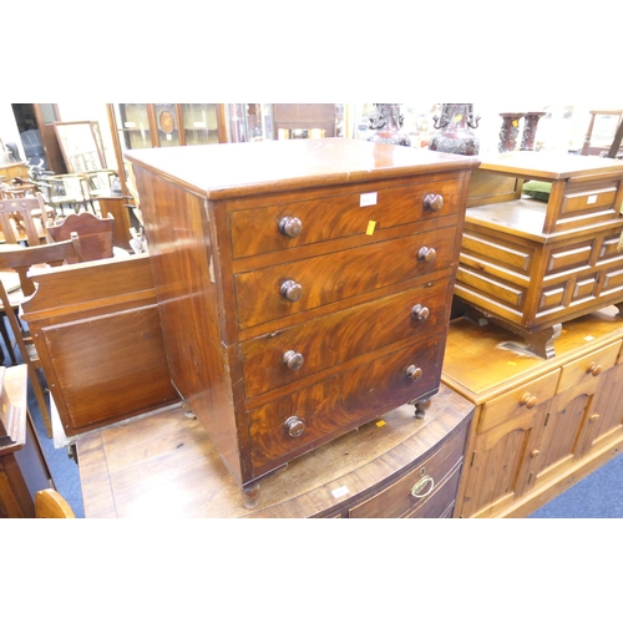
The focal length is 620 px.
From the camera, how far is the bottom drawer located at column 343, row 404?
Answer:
The bottom drawer located at column 343, row 404 sits about 136.6 cm away.
